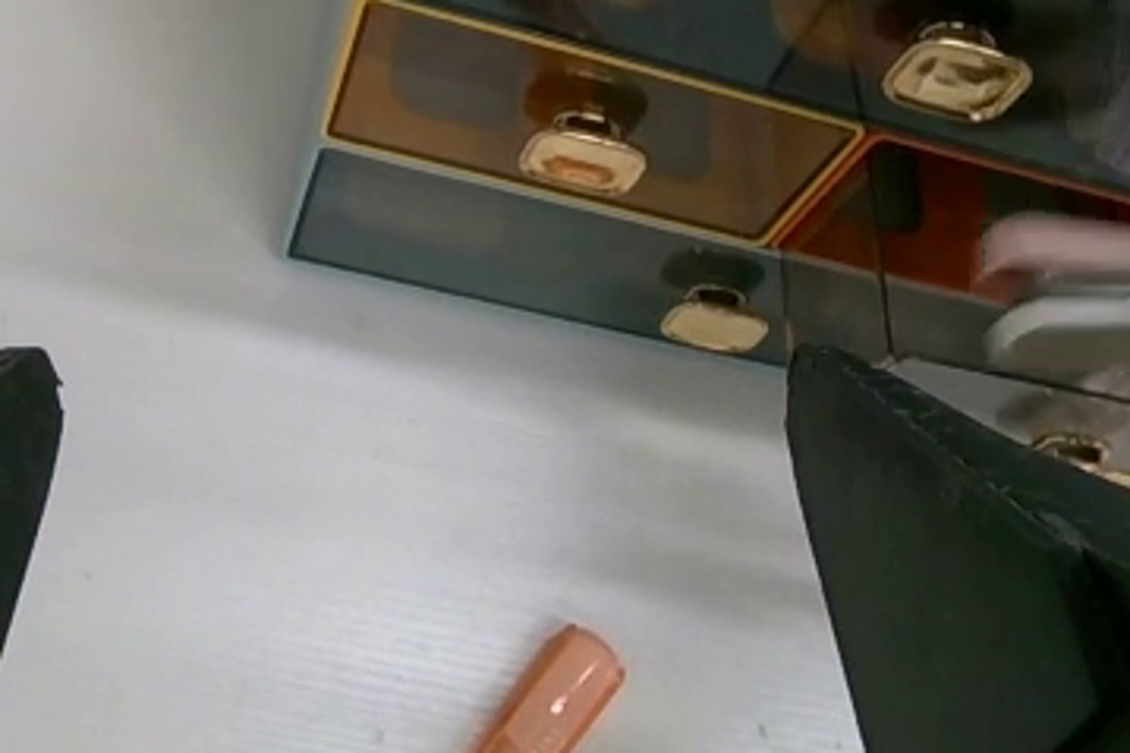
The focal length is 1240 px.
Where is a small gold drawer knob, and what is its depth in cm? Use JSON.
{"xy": [952, 70], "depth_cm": 34.7}
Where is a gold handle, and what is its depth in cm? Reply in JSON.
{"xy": [583, 155], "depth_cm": 38.9}
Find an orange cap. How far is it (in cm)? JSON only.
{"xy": [574, 675], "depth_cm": 41.2}
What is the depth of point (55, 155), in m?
0.476
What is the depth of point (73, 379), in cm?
43.0
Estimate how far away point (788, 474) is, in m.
0.493
